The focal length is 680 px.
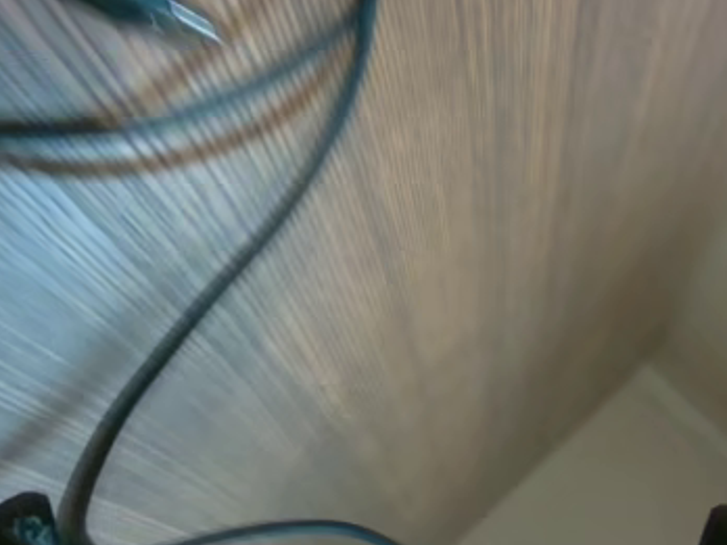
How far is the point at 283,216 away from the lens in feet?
0.683

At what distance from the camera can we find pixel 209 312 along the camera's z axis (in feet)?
0.707

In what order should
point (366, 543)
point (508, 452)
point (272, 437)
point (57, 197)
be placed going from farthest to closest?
point (508, 452)
point (366, 543)
point (272, 437)
point (57, 197)

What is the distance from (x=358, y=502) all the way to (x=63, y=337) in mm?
328

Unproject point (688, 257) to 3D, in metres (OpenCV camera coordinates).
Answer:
(0.329, -0.015, 0.675)

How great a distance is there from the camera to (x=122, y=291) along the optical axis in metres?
0.183

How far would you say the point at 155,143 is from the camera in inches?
6.29

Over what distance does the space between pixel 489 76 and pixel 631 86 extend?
118 mm

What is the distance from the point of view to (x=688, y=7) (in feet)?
0.985

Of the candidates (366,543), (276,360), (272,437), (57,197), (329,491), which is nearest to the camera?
(57,197)

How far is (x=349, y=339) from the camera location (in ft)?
0.962

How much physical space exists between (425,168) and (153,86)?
11.7 centimetres

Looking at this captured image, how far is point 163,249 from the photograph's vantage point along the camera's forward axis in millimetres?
184

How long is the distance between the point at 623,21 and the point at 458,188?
0.307 feet

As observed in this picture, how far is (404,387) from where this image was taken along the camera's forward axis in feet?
1.235

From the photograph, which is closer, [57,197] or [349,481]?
[57,197]

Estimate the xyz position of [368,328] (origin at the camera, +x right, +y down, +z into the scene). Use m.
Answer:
(0.002, 0.025, 0.300)

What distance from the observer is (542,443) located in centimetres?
81.1

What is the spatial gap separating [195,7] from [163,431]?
0.504 ft

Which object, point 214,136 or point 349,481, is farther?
point 349,481

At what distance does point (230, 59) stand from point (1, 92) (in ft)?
0.163

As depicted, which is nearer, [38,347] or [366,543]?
[38,347]

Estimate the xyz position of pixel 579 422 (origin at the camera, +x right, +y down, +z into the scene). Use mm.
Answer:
(292, 204, 900)
